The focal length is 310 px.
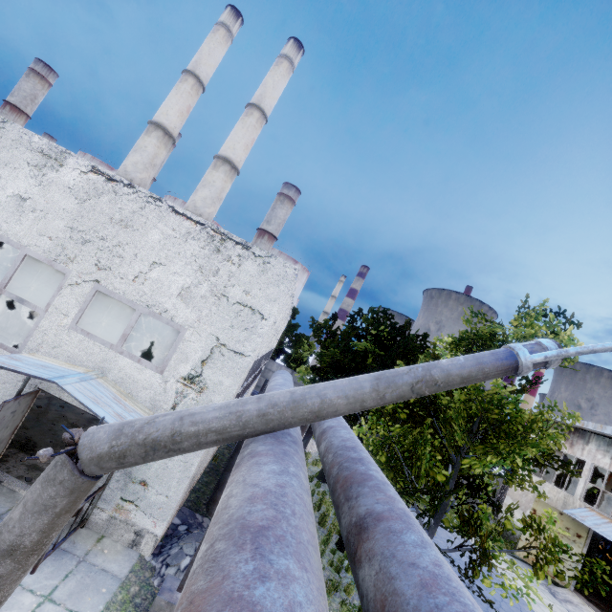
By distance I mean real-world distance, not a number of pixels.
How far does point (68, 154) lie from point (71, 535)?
30.8 feet

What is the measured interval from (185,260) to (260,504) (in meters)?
7.68

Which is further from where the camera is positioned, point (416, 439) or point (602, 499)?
point (602, 499)

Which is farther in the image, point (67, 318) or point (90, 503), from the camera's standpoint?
point (67, 318)

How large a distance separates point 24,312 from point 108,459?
16308 millimetres

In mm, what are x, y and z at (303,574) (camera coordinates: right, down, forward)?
(-9, 977, 1114)

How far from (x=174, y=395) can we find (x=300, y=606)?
771 centimetres

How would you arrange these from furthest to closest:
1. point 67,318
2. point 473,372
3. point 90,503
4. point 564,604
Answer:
point 564,604, point 67,318, point 90,503, point 473,372

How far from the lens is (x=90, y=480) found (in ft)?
7.76

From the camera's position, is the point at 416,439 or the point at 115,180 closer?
the point at 416,439

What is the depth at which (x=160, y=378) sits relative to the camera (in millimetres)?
7812

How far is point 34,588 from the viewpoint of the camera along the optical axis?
221 inches

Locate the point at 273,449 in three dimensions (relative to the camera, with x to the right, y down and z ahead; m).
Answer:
(-0.23, 1.02, 2.17)

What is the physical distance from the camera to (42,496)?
2.25 m

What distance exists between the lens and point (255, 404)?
2488 mm

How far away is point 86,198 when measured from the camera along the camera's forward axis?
8.19m

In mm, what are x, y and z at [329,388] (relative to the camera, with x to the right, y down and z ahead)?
(195, 689, 2549)

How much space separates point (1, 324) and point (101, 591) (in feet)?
43.9

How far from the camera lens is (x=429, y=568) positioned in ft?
5.34

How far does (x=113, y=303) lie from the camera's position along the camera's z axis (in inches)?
737

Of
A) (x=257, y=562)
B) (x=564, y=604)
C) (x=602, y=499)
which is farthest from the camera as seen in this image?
(x=602, y=499)

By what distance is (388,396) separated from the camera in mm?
2541

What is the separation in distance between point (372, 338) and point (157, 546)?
967cm
